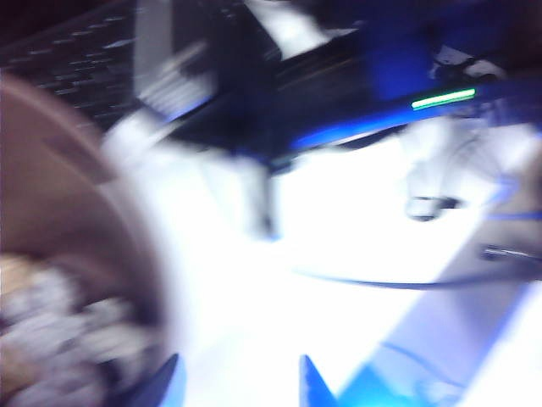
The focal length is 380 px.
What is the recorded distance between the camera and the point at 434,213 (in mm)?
546

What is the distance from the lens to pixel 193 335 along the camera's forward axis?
36.7 cm

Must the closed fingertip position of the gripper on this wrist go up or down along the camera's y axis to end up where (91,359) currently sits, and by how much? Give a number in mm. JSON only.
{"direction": "down", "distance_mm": 87}

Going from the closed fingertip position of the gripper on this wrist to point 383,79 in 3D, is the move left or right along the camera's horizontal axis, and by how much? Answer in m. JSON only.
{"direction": "right", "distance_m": 0.063}

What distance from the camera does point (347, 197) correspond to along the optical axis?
1.507 feet

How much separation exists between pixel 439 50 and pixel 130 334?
311mm

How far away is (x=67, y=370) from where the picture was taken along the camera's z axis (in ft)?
1.009

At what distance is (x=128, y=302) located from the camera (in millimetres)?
349

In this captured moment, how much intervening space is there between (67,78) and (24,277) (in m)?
0.195

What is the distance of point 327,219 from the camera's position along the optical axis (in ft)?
1.453

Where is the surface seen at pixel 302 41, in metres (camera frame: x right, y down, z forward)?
(0.033, -0.219, 0.517)

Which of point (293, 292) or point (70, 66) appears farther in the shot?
point (293, 292)

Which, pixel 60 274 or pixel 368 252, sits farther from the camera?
pixel 368 252

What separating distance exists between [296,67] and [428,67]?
69mm

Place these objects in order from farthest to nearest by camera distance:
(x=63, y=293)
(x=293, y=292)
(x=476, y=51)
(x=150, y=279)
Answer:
(x=293, y=292), (x=150, y=279), (x=63, y=293), (x=476, y=51)

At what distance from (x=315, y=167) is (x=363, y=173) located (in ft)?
0.208

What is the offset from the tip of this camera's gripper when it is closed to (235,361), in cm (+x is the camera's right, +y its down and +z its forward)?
(-3.6, 13.0, 31.7)

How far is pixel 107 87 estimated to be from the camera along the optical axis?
393mm

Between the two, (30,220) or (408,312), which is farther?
(408,312)

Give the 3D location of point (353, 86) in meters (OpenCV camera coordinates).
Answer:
(0.040, -0.062, 0.202)

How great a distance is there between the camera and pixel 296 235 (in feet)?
1.401

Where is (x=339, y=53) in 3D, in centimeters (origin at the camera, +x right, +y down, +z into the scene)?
(3.2, -7.9, 20.2)

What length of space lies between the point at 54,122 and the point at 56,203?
0.078 meters

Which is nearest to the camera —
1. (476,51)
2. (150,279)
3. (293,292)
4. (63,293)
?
(476,51)

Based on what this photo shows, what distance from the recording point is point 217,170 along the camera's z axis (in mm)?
427

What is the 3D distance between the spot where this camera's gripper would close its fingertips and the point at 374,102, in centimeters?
15.3

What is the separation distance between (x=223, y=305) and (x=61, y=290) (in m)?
0.143
